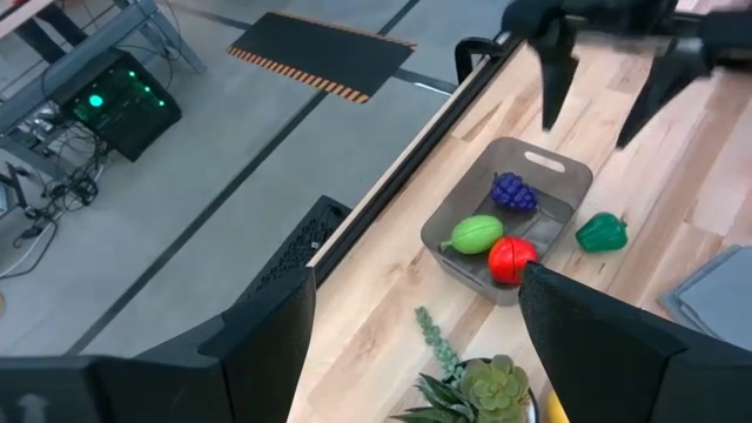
Q: what depth is the dark green pepper @ [602, 234] at
A: 45.4 cm
Q: How far are the pincers' tips from the potted plant @ [482, 394]?
A: 31.5 cm
Q: left or right to line up w/ the dark green pepper @ [602, 234]?
A: right
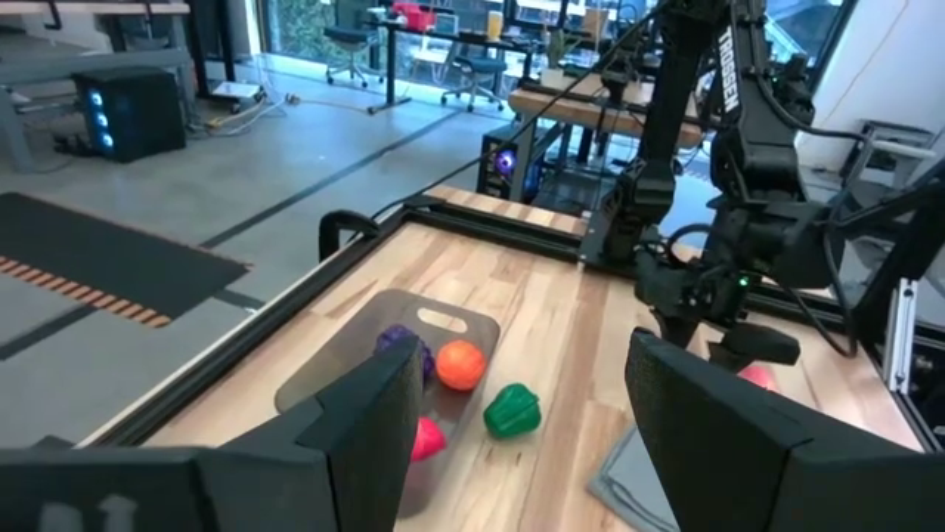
Q: what depth is the dark green toy pepper @ [513, 414] at
A: 44.8 cm
